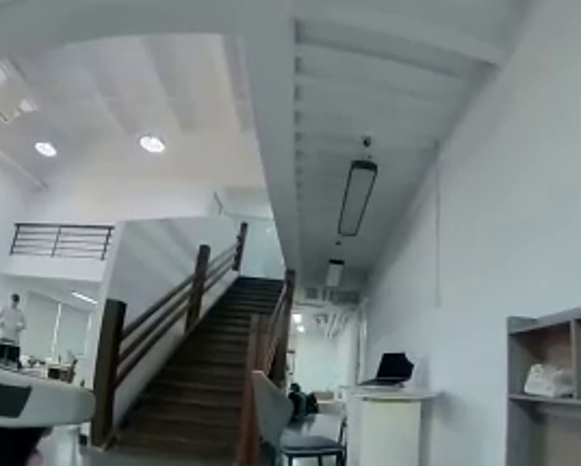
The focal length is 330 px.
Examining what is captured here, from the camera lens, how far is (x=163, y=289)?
4.160 metres

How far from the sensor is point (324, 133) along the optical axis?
2603 millimetres

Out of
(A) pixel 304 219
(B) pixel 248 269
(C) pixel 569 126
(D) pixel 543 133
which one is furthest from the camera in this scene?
(B) pixel 248 269

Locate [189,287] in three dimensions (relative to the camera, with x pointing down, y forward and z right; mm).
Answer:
(739, 4937, -1482)

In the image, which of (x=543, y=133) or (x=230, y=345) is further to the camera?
(x=230, y=345)

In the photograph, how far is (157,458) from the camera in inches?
98.25

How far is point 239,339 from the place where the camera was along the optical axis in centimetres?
444.3

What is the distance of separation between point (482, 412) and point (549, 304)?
625mm

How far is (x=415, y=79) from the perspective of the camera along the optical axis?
6.407ft

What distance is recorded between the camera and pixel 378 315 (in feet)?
12.671

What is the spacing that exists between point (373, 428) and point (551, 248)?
1.070 m

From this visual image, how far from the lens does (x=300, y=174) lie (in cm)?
317.6

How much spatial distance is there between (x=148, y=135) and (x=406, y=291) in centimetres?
525.4

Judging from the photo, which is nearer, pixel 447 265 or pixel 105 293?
pixel 447 265

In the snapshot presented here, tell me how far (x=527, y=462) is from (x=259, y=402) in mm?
1401

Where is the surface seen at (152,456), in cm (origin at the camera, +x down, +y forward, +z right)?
(183.3, 254.3, -135.3)

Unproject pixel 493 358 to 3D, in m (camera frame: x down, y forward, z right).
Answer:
(0.508, 1.114, 0.831)

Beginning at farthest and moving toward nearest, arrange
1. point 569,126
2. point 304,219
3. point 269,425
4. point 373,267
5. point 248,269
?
1. point 248,269
2. point 373,267
3. point 304,219
4. point 269,425
5. point 569,126

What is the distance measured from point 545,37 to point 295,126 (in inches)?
70.70

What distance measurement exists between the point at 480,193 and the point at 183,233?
4.021 m

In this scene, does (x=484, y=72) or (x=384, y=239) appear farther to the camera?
(x=384, y=239)

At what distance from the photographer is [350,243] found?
14.220ft

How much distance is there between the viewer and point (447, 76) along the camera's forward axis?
185.8 cm
